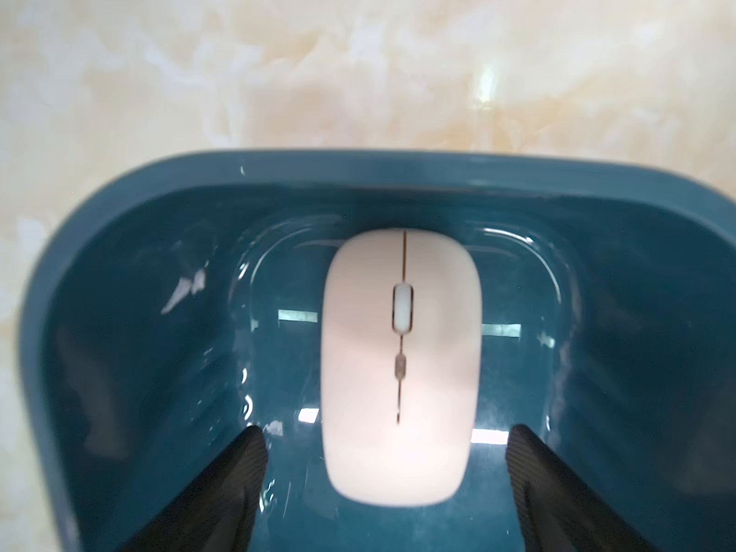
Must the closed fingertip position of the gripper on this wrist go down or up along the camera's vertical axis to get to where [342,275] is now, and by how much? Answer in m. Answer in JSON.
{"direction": "up", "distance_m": 0.049}

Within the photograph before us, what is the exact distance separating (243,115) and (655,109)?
14.7cm

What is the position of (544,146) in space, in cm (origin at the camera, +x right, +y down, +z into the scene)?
(6.4, -4.4, 10.7)

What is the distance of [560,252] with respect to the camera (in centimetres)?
10.7

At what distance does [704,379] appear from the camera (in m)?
0.070

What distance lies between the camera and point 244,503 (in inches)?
3.40

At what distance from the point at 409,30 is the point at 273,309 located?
0.108 m

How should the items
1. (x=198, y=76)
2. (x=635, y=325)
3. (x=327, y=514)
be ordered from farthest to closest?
(x=327, y=514), (x=198, y=76), (x=635, y=325)

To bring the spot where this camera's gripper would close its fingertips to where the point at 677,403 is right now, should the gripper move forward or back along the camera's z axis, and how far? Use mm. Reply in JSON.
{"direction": "back", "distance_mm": 19}

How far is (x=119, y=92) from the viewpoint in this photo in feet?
0.389

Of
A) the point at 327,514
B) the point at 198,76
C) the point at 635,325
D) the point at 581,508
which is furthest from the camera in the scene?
the point at 327,514

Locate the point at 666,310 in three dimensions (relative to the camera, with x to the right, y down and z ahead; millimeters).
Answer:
(78, 8, 75)

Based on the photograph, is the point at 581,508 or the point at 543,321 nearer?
the point at 581,508

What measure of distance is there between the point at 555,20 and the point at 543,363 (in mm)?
117

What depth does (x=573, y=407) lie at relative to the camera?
0.117 m

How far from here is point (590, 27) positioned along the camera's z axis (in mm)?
97

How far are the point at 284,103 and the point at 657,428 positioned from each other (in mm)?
153

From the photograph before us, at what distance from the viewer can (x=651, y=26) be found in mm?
95

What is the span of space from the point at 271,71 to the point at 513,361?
0.139m

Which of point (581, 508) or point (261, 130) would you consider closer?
point (581, 508)

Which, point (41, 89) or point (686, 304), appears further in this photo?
point (41, 89)

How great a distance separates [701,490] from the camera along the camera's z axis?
0.072m

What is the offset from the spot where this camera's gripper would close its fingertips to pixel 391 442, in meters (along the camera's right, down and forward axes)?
(0.002, 0.008, 0.017)

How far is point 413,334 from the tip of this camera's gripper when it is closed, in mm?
32

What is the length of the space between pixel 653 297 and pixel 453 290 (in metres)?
0.054

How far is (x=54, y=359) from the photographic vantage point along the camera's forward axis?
0.229 feet

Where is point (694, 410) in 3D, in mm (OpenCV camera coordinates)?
(82, 32, 73)
